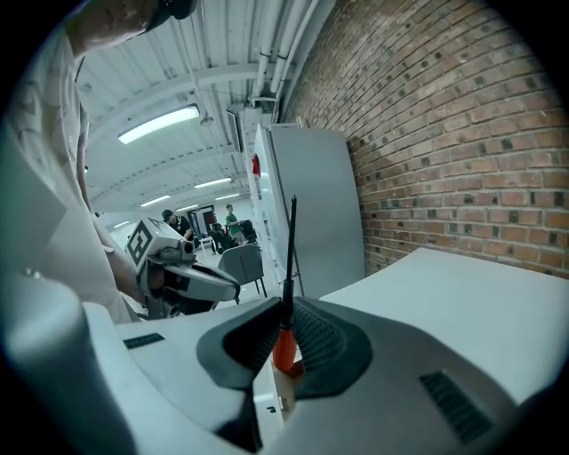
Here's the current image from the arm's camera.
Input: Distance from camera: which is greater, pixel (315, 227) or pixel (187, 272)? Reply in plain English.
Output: That's pixel (315, 227).
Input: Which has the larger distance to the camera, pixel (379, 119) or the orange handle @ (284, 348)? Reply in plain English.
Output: Probably pixel (379, 119).
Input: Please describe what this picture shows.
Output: A gripper holds a thin, dark-shafted tool with an orange handle beside a white table, in a room with a brick wall, a tall pale cabinet-like object, a grey chair and people in the background.
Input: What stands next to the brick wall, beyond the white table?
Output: A tall, pale cabinet-like object stands next to the brick wall.
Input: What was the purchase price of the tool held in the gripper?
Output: The photo cannot show its price.
